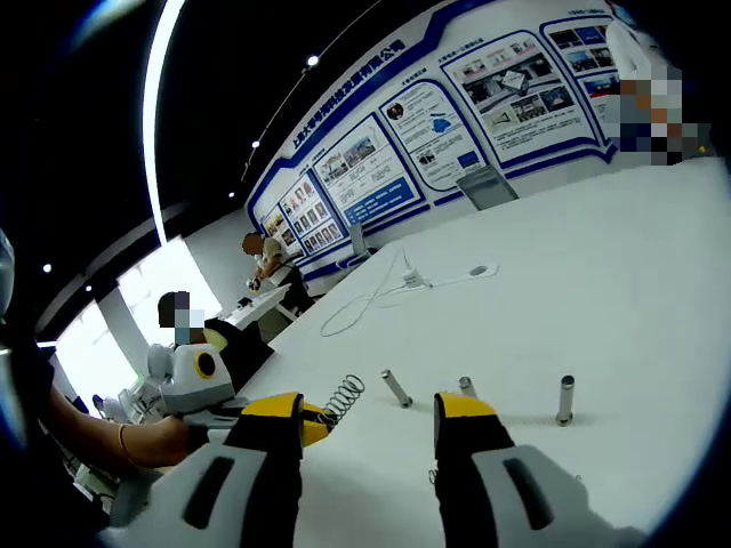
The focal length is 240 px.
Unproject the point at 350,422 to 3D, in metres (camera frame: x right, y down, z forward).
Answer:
(-0.027, 0.190, 0.284)

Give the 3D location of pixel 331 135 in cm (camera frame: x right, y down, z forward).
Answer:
(-45.0, -174.1, 244.0)

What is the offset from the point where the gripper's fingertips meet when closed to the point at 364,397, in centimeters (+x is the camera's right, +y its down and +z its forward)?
(-1.1, 10.6, 19.5)

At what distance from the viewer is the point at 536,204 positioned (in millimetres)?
656

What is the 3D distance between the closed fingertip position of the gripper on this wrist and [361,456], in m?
0.169

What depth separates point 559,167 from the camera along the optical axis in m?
1.346

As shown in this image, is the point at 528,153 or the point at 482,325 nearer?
the point at 482,325

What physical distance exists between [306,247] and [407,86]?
2.966 metres

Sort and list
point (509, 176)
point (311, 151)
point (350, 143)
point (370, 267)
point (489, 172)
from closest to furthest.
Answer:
point (370, 267) → point (489, 172) → point (509, 176) → point (350, 143) → point (311, 151)

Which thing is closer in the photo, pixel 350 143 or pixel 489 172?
pixel 489 172

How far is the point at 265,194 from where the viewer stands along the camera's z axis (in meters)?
3.806

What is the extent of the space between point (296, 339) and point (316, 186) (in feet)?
9.228

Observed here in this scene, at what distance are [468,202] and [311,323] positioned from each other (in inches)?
75.98

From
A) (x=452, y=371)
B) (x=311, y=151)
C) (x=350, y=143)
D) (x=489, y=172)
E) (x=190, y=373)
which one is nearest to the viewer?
(x=190, y=373)

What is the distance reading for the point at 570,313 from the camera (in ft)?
0.755

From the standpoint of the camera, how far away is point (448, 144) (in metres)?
1.835

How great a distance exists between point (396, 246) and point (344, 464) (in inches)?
41.62

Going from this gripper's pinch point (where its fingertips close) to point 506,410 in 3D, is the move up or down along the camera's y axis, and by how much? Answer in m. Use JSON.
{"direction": "down", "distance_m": 0.065}

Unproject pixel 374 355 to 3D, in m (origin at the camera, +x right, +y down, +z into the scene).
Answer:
(0.008, 0.131, 0.414)

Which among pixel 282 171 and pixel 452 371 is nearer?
pixel 452 371

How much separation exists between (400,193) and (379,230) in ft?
1.941

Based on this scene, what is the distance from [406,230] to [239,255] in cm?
348.7

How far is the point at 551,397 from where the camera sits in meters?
0.162

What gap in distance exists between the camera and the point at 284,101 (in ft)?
7.357

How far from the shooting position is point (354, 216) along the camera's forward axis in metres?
2.984

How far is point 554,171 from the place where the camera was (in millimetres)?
1395

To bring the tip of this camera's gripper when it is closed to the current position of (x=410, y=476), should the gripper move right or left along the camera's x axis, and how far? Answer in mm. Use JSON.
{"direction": "right", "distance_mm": 35}
